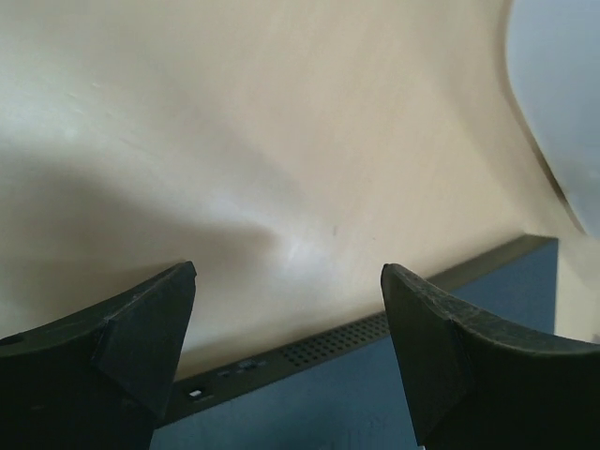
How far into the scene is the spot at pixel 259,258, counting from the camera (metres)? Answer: 0.171 meters.
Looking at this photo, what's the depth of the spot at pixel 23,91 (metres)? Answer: 0.117 meters.
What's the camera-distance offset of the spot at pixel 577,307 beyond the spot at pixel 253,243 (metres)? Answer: 0.219 meters.
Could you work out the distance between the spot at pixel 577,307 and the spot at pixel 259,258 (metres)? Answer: 0.387 meters.
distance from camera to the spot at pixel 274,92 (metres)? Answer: 0.165 meters.
